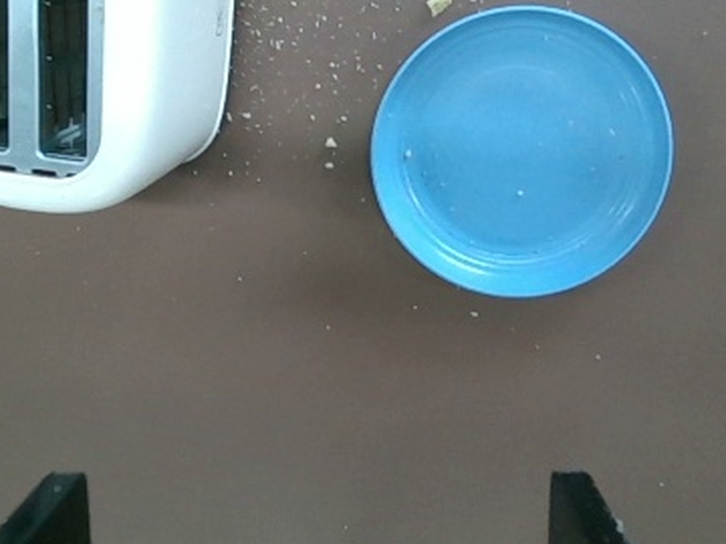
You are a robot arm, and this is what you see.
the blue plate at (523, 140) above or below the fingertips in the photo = Above
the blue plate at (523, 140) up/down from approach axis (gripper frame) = Up 6.6 cm
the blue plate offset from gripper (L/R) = Right 11.3 cm
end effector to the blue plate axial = 37.8 cm
